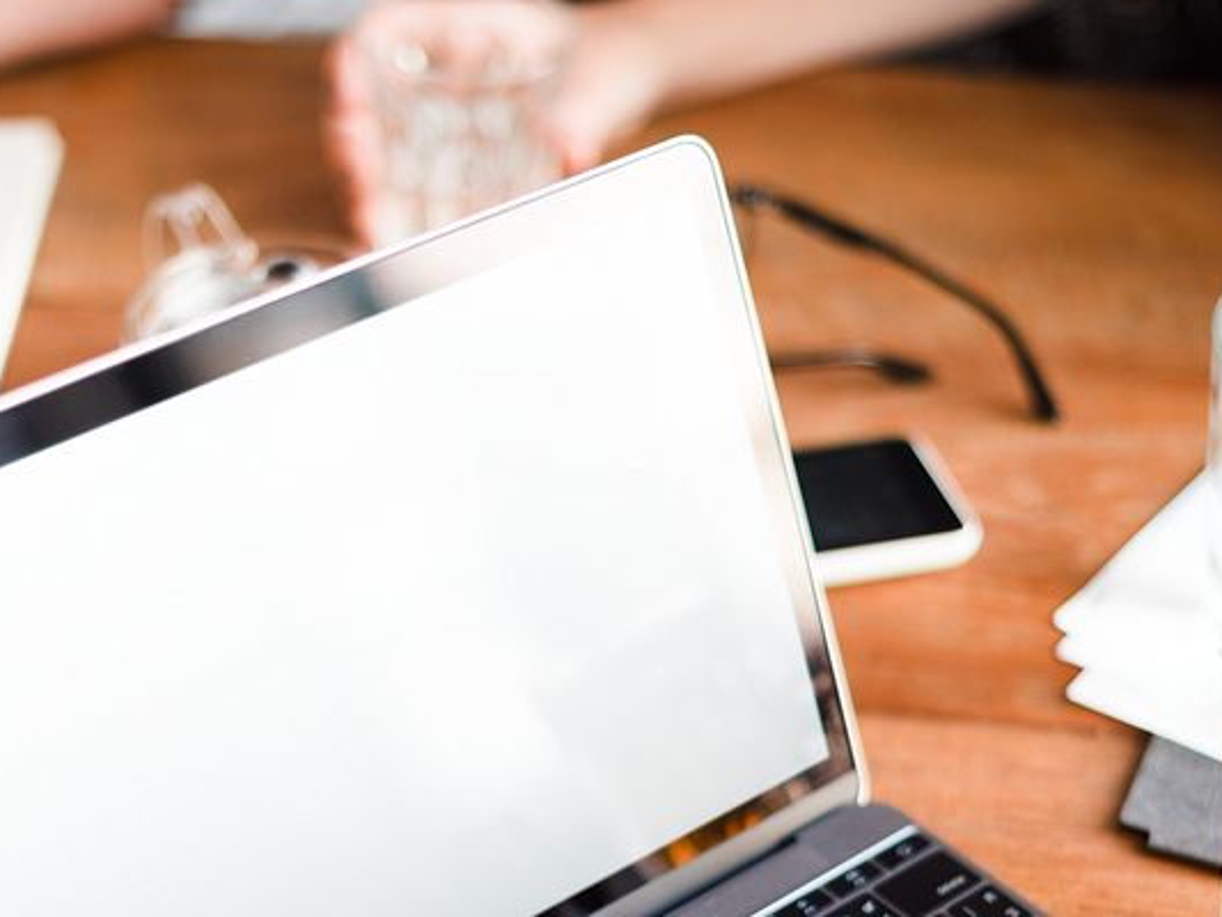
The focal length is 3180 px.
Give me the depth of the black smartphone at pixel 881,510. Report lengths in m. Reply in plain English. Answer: It's about 0.871 metres away.
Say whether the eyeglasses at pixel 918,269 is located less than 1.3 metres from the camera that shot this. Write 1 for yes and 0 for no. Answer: 1
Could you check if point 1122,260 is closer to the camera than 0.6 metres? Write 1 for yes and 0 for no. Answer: 0
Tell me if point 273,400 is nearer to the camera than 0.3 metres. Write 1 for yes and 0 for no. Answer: 0
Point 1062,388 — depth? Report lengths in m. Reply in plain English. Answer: 0.927 metres or so.
